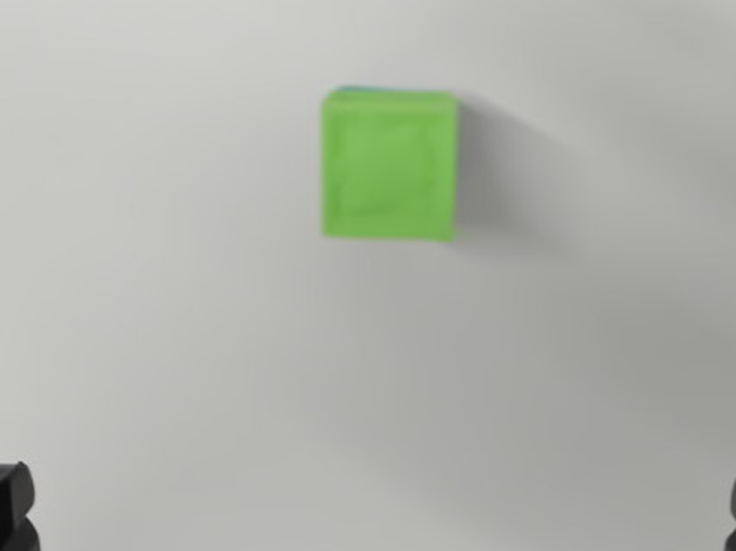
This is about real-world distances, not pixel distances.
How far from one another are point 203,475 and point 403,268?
0.17 metres

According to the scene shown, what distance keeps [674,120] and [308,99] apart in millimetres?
185

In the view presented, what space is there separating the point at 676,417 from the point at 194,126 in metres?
0.30

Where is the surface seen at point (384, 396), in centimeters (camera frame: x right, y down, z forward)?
(0.9, 6.7, 48.5)

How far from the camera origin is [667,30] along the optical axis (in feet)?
1.39

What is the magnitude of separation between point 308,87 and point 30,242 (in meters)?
0.17

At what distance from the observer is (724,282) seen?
0.46 metres

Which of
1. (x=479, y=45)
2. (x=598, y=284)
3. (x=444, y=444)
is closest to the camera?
(x=479, y=45)

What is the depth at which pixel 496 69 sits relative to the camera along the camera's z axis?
43.2cm

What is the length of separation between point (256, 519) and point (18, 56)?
11.01 inches

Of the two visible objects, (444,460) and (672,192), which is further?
(444,460)

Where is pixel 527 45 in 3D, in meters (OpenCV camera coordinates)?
(0.079, -0.113, 0.428)

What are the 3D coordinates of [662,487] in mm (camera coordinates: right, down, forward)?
(167, 120, 494)

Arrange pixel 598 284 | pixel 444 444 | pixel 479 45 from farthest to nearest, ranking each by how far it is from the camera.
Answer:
pixel 444 444
pixel 598 284
pixel 479 45

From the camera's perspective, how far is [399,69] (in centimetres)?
43.4

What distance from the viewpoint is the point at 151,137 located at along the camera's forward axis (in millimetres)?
449

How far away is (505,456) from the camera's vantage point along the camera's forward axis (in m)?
0.49

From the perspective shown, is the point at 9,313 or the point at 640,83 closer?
the point at 640,83

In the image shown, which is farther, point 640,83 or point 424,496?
point 424,496

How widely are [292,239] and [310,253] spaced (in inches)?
0.46

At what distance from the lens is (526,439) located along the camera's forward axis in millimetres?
489

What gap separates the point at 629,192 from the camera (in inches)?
17.58

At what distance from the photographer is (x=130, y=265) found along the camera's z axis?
468 millimetres
